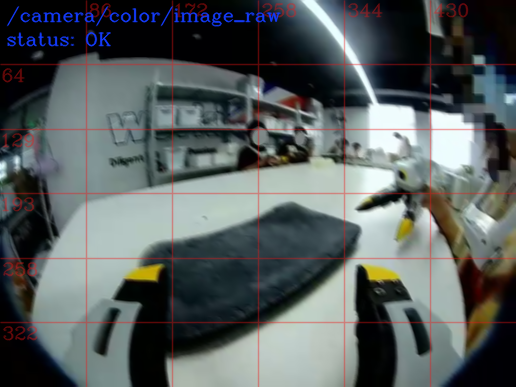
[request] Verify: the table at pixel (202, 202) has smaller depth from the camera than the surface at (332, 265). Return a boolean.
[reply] false
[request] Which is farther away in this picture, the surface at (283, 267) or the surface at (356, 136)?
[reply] The surface at (356, 136) is farther.
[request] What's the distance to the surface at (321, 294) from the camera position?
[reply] Approximately 7.4 in.
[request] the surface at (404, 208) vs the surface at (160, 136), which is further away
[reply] The farther one is the surface at (160, 136).
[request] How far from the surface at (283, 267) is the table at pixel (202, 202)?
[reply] approx 17.4 in
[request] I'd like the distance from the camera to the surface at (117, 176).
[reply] Looks like 68.3 in.
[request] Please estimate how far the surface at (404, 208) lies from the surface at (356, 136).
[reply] Best guess: 242.2 in.
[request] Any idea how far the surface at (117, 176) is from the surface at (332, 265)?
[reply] It's about 102.1 in.
